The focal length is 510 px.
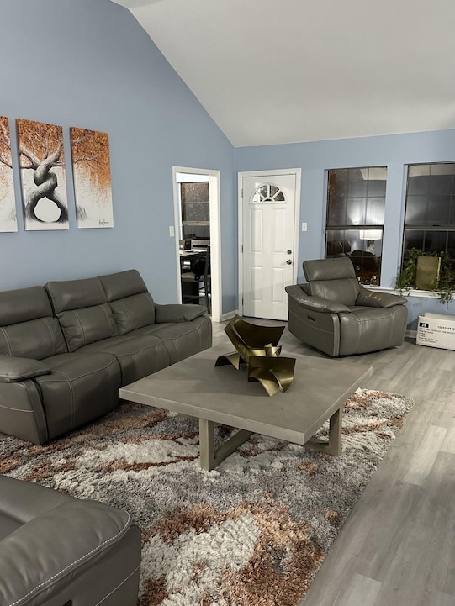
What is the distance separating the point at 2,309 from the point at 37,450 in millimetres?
1085

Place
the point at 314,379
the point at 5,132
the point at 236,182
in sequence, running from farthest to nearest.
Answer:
the point at 236,182 > the point at 5,132 > the point at 314,379

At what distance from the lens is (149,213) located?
545 cm

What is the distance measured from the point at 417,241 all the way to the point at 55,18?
4.42 m

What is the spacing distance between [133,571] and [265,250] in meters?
5.57

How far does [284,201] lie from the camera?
6.76 meters

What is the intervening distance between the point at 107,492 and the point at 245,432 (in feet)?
3.17

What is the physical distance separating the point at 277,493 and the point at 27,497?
132 cm

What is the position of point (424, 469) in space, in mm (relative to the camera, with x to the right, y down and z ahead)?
(1146, 972, 2996)

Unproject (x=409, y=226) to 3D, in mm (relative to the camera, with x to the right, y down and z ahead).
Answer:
(2140, -899, 6115)

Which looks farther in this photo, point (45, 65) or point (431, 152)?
point (431, 152)

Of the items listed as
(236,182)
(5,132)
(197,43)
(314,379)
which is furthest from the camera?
(236,182)

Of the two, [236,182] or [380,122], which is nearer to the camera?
[380,122]

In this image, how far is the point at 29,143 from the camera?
13.3 ft

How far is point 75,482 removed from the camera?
2.80m

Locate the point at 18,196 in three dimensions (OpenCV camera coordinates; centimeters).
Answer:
(-164, -84, 401)

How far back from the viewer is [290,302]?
5.82 metres

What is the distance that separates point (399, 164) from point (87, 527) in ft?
18.0

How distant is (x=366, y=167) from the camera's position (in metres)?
6.22

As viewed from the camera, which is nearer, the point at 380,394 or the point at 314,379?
the point at 314,379

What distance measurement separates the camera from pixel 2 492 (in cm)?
194

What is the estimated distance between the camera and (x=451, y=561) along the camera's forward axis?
2232 mm

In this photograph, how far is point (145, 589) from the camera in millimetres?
2016
